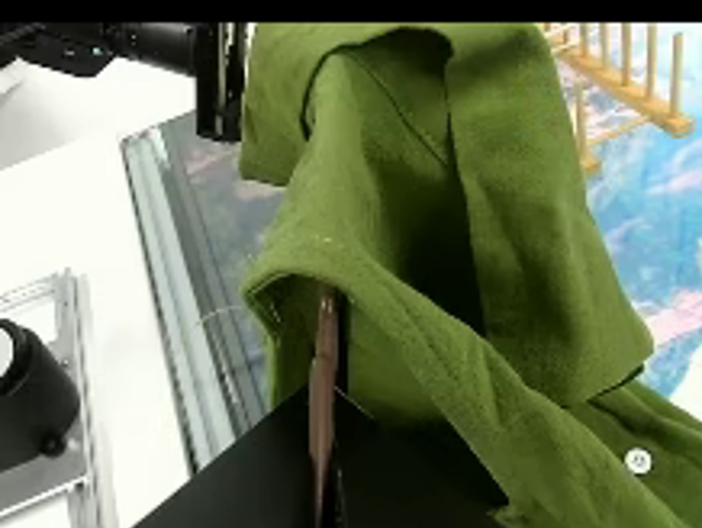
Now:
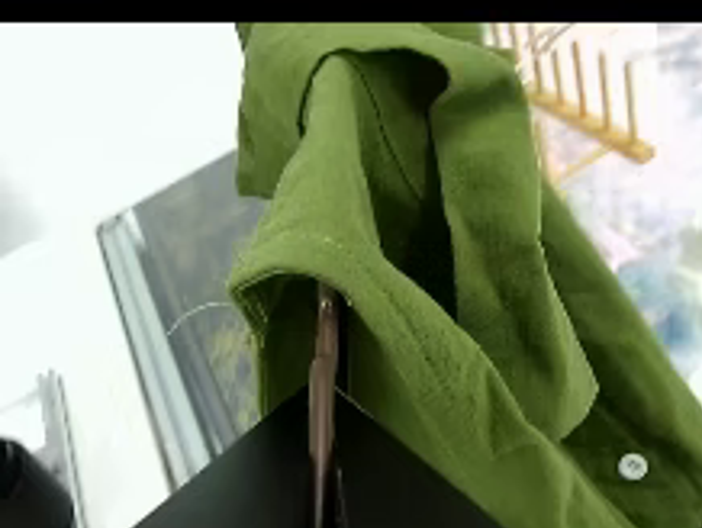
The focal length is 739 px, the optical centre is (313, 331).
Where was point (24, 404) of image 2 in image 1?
[38, 300]
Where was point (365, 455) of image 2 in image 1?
on the gripper
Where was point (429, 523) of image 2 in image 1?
on the gripper
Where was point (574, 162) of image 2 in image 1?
[611, 129]
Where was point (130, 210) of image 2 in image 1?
[156, 128]
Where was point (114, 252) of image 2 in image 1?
[138, 166]
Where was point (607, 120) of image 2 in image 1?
[649, 90]
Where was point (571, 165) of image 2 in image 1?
[607, 131]
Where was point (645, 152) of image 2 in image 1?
[684, 125]
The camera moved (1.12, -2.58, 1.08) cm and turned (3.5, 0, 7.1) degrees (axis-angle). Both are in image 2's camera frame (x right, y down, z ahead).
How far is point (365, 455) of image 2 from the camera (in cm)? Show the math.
Same point in image 1: it moves with the camera, so can't triangulate
Depth ≈ 12.1 cm
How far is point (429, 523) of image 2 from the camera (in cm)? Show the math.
Same point in image 1: it moves with the camera, so can't triangulate
Depth ≈ 9.9 cm
